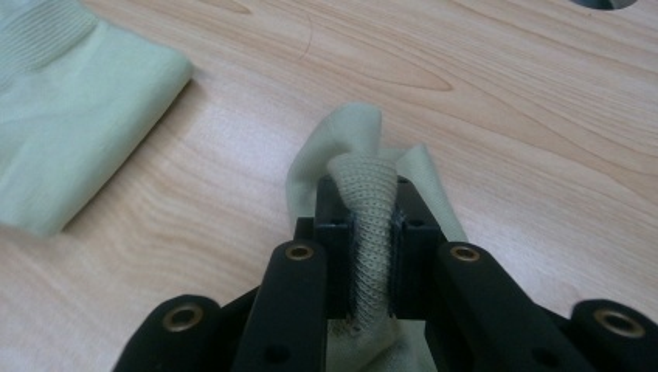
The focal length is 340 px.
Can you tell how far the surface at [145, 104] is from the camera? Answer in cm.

around 12.0 cm

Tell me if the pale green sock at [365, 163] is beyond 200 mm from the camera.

no

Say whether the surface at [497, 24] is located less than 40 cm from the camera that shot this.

yes

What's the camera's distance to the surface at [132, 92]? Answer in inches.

around 4.7 in

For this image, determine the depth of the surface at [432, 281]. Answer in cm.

around 7.6 cm

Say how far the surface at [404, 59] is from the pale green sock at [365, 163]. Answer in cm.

around 8.1 cm

